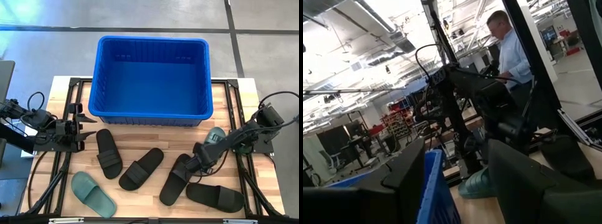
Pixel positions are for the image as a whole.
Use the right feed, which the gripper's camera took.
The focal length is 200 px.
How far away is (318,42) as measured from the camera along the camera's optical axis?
3.83 meters

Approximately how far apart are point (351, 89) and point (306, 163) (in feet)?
7.13

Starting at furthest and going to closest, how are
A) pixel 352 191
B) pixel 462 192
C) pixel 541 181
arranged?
pixel 462 192 → pixel 541 181 → pixel 352 191

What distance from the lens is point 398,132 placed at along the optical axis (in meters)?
5.31

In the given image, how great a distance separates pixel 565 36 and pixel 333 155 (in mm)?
6362

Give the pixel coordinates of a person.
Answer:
(509, 43)

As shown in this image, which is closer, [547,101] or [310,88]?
[547,101]

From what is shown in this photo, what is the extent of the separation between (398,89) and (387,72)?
58.5 centimetres

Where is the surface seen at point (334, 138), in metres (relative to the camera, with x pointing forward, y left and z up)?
(4.924, 2.997, -0.672)

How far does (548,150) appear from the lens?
688mm

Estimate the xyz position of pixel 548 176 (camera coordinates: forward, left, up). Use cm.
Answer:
(6.8, -3.2, -2.1)

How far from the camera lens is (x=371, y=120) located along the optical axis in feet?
18.41

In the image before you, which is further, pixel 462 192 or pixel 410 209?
pixel 462 192

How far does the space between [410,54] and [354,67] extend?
1566 millimetres

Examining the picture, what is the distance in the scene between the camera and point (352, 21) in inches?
151.37

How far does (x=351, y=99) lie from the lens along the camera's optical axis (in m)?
5.53

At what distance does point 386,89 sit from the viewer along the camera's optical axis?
5711 millimetres

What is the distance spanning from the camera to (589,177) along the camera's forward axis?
50.4 centimetres
